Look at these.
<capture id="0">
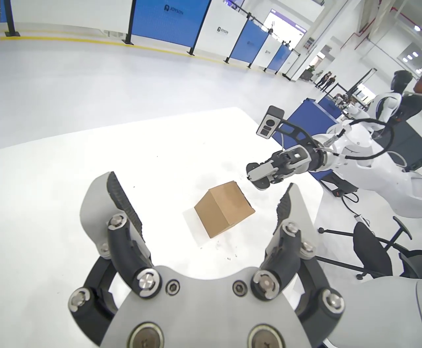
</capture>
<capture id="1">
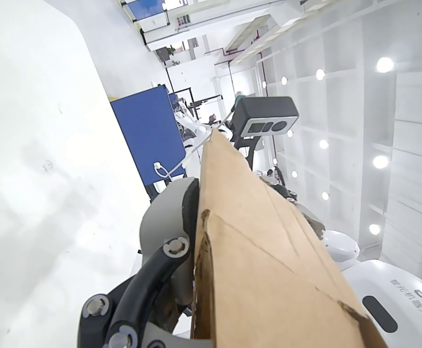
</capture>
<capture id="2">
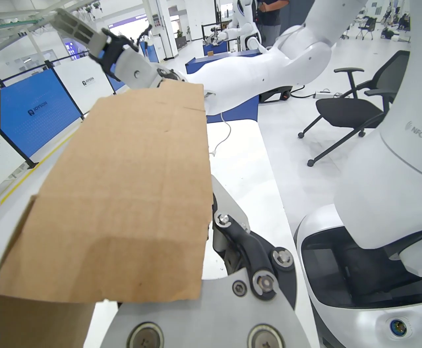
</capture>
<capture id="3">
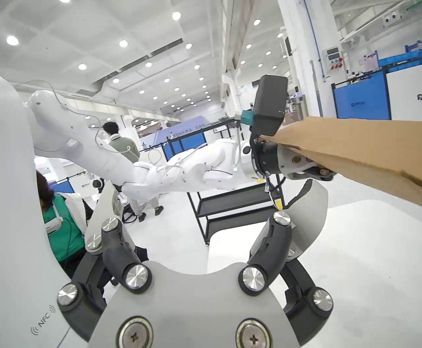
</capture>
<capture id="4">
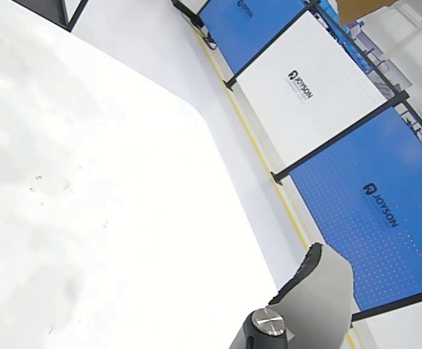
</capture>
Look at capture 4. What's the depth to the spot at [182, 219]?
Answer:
~45.3 centimetres.
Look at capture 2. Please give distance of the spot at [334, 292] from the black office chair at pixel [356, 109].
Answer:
~127.8 centimetres.
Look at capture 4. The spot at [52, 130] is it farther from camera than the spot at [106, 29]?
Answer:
No.
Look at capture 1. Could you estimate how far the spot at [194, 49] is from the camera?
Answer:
~741.8 centimetres.
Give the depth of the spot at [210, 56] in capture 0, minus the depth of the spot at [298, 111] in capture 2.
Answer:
166.5 centimetres.
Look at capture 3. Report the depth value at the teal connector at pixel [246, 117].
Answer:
~18.0 centimetres.
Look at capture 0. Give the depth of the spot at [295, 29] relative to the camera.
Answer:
~533.6 centimetres.
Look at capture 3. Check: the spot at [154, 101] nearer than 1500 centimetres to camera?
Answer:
Yes.
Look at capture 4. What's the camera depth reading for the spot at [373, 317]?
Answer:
~263.7 centimetres.
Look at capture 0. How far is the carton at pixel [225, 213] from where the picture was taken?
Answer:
~30.0 centimetres.
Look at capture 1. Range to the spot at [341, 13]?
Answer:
~578.6 centimetres.
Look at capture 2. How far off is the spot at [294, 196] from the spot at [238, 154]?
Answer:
~86.1 centimetres.
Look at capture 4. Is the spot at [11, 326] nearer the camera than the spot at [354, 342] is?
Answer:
Yes.
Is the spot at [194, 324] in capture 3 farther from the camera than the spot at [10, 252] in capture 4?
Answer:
No.
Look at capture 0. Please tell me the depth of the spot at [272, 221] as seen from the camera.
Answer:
~45.6 centimetres.
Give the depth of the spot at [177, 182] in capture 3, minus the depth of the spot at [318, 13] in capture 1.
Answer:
-602.9 centimetres.
